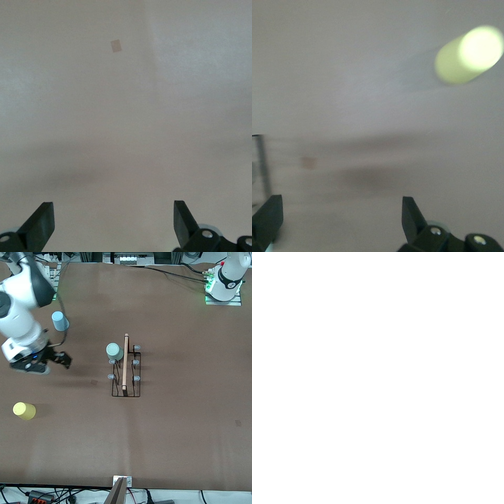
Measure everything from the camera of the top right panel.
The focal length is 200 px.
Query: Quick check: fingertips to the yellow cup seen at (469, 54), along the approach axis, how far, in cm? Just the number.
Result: 12.7
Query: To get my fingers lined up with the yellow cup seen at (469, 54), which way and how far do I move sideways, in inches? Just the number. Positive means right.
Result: +6.5
